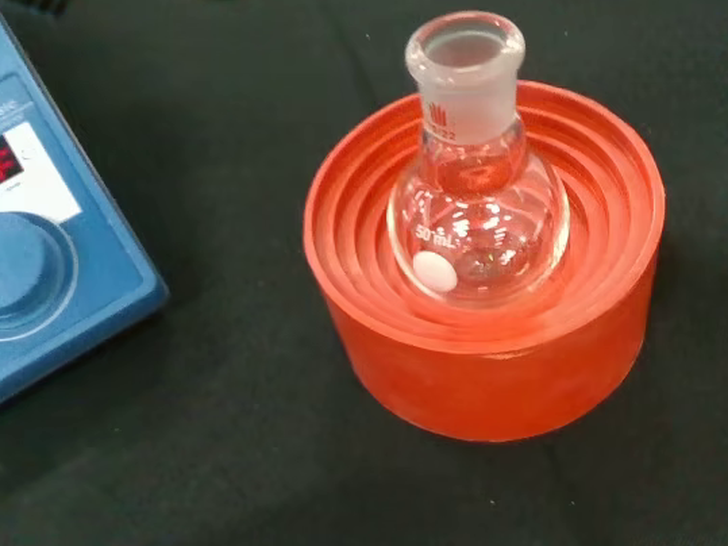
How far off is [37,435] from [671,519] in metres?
0.185

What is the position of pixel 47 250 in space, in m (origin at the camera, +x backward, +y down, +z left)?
(-0.249, -0.007, 0.094)

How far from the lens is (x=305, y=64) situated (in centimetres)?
34.4

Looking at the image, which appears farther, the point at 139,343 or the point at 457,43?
the point at 139,343

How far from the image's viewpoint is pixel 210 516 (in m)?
0.232

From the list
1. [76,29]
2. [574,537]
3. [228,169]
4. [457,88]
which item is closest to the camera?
[457,88]

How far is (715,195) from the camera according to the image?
265mm

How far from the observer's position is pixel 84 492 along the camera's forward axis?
24.4cm

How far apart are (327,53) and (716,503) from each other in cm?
22.8

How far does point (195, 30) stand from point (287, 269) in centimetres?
15.1

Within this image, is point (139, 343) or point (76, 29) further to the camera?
point (76, 29)

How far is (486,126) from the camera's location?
0.619ft

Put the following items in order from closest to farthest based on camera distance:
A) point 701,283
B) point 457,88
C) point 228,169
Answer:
point 457,88 < point 701,283 < point 228,169

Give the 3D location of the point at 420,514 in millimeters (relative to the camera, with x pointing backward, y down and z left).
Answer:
(-221, 64, -15)

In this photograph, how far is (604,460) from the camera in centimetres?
22.0

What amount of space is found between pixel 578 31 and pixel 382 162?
13.0 cm

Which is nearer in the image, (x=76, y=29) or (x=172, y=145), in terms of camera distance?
(x=172, y=145)

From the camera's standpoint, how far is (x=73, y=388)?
267 mm

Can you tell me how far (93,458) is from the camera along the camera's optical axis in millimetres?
250

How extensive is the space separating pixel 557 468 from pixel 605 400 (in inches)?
0.95

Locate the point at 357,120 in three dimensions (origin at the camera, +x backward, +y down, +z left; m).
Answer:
(-0.318, -0.059, 0.003)

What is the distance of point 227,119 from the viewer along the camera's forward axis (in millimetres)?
332
